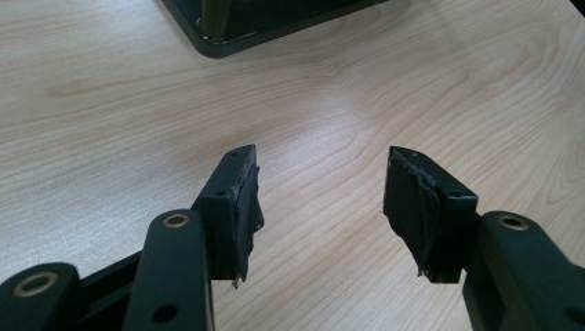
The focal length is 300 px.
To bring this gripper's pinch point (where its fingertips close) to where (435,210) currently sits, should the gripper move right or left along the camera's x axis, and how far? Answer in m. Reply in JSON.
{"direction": "right", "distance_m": 0.026}

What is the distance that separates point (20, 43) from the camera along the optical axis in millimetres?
154

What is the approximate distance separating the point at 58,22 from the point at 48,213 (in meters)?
0.108

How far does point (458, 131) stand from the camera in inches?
9.74

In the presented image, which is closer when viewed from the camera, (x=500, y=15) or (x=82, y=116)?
(x=82, y=116)

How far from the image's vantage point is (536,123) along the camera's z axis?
0.292 meters

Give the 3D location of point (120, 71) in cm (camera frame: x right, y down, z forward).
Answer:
(-9.7, -5.3, 16.7)

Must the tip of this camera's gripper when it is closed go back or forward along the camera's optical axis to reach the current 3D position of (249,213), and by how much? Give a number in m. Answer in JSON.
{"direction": "back", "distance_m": 0.020}

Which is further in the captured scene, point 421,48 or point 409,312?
point 421,48

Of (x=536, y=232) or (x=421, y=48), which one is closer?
(x=536, y=232)

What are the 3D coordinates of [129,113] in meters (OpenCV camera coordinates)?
(-0.088, -0.028, 0.160)

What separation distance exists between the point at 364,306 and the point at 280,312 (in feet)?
0.161

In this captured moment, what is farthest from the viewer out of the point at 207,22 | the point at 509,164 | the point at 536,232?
the point at 509,164

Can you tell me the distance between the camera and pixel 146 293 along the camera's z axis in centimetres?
5.1

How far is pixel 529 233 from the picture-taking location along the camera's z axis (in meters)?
0.064

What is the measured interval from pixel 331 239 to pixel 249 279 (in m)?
0.052

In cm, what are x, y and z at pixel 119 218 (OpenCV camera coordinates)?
(-8.2, 2.5, 14.1)

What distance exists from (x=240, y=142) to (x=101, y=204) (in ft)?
0.251

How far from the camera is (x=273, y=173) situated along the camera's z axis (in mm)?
177

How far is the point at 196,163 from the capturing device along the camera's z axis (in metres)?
0.163

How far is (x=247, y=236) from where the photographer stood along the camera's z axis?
0.089 m

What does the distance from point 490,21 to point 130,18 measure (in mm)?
367

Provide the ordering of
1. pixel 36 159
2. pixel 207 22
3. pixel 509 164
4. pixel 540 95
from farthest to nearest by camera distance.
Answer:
pixel 540 95, pixel 509 164, pixel 207 22, pixel 36 159

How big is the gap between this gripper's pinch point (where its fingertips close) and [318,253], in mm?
74

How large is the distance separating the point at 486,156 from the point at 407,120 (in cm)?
7.9

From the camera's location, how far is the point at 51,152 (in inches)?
5.55

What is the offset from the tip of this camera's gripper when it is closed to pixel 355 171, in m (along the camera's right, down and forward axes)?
(0.031, 0.002, 0.085)
